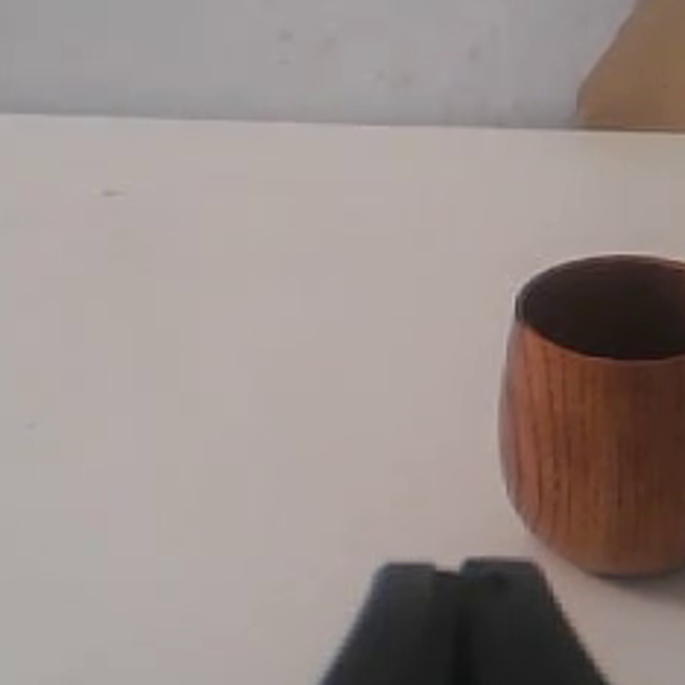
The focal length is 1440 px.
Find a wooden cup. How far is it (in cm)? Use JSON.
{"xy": [627, 382], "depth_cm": 39.1}
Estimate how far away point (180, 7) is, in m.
0.707
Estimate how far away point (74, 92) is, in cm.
73.9
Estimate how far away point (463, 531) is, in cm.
44.2
